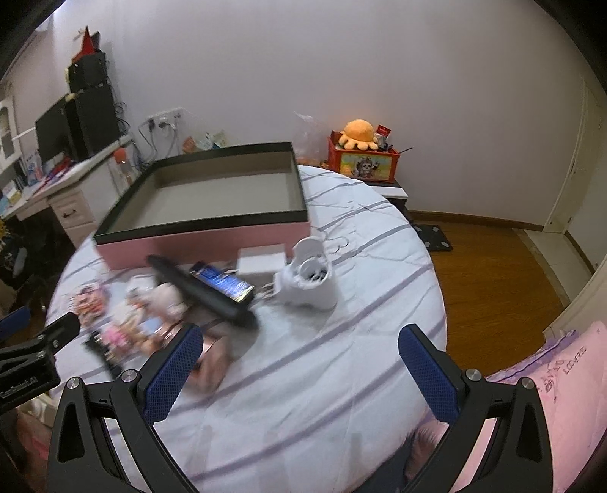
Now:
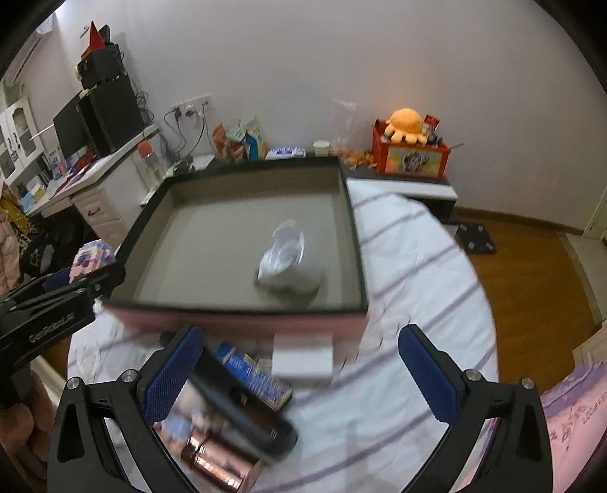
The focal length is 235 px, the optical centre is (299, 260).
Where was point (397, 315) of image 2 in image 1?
[337, 239]
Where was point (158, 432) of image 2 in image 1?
[133, 333]
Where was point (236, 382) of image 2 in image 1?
[207, 283]
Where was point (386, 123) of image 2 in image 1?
[340, 134]
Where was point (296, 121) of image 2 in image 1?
[259, 134]
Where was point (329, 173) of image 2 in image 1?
[283, 157]
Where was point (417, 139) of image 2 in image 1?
[369, 146]
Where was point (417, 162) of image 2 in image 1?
[368, 167]
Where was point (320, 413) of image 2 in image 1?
[278, 307]
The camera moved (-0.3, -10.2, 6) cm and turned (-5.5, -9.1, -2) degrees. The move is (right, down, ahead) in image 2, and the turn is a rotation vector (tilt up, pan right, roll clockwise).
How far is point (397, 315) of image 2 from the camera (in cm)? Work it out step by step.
Match in image 1: (337, 239)
Lens distortion: too large to triangulate
Estimated depth ≈ 20.7 cm
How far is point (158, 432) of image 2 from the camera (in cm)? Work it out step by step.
Match in image 1: (133, 333)
Lens distortion: too large to triangulate
Estimated depth ≈ 13.1 cm
